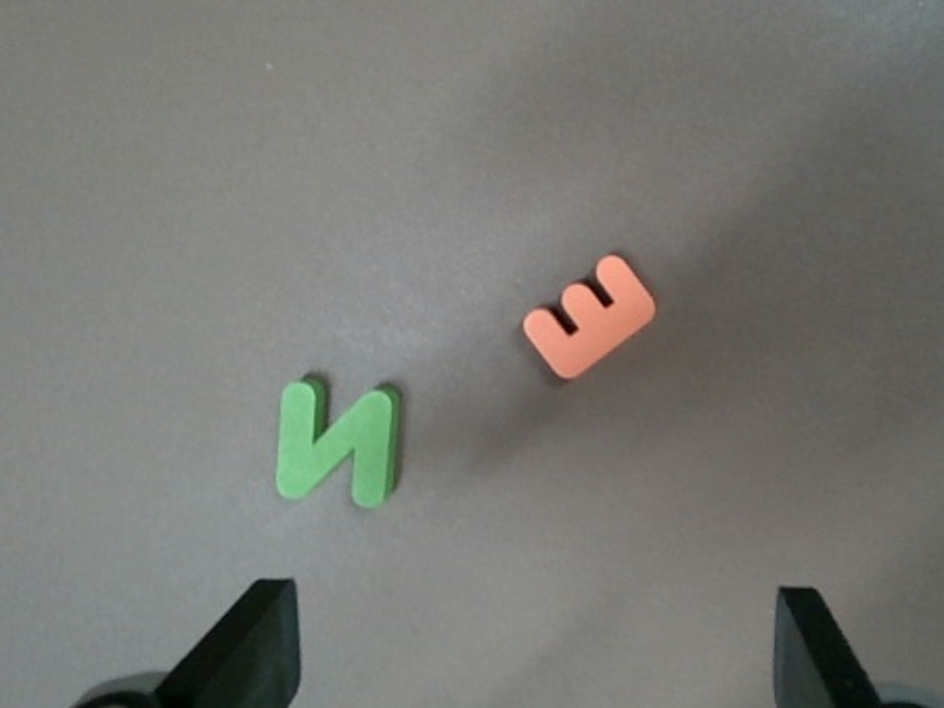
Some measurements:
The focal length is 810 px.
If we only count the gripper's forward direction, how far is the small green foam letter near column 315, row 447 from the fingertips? 5.3 cm.
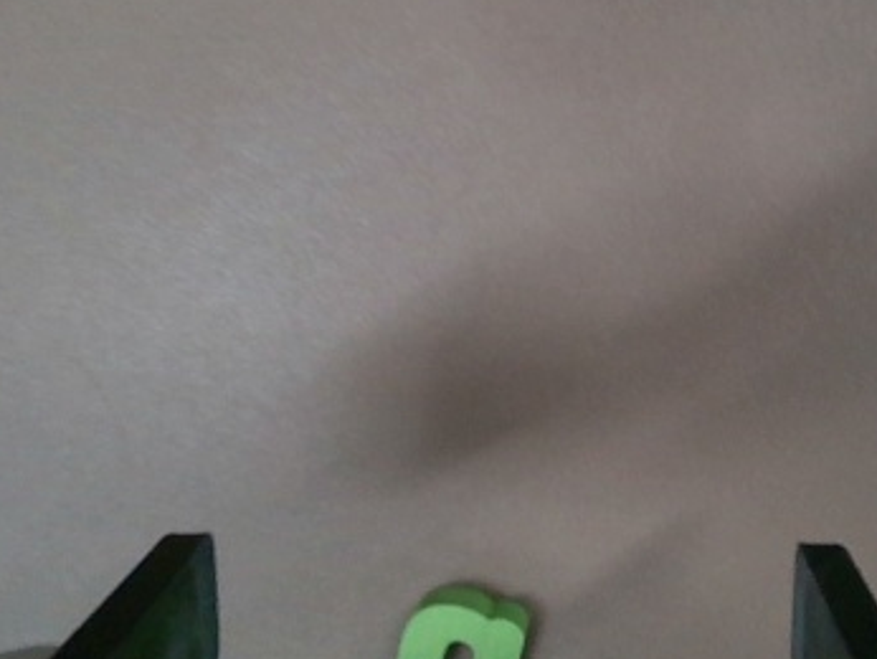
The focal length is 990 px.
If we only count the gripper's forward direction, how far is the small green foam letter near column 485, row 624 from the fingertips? 2.6 cm.
